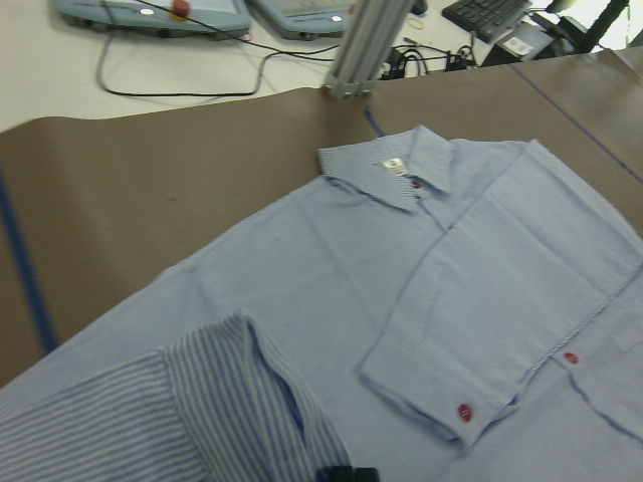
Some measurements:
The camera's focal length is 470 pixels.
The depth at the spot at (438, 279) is 45.0 cm.
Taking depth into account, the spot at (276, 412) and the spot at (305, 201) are 27.2 cm apart.
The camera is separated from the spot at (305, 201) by 46.3 cm.
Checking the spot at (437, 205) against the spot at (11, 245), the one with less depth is the spot at (11, 245).
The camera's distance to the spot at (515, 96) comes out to 76.4 cm.
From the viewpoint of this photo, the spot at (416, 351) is 39.0 cm away.
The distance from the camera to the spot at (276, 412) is 22.0 cm.
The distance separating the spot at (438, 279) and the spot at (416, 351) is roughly 8.8 cm.
